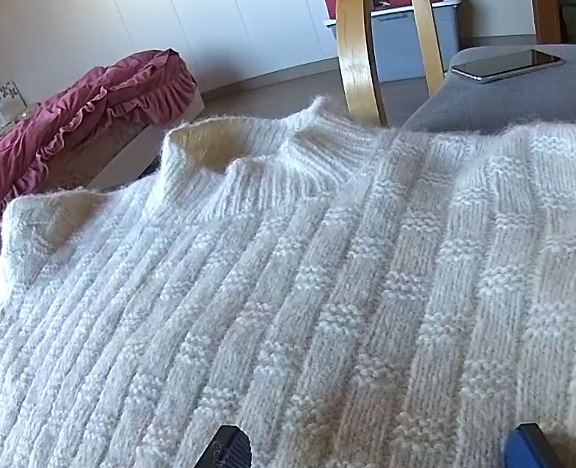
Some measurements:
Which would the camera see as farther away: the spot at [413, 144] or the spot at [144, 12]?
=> the spot at [144, 12]
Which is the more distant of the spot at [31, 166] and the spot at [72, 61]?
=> the spot at [72, 61]
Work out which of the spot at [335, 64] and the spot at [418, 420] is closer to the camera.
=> the spot at [418, 420]
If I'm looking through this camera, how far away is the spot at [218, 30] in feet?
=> 7.9 feet
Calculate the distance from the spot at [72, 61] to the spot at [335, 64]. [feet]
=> 6.1 feet
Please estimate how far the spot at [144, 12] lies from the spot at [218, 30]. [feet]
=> 1.7 feet
